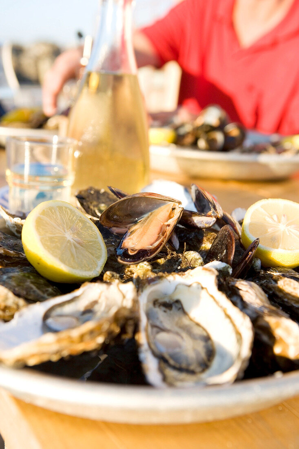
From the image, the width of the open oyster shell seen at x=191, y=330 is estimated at 67mm.
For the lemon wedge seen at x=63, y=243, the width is 62mm.
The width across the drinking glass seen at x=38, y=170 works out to 78mm.
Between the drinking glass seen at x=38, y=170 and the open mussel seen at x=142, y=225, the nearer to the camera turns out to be the open mussel.
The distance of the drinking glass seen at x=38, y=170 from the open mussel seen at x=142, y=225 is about 212mm.
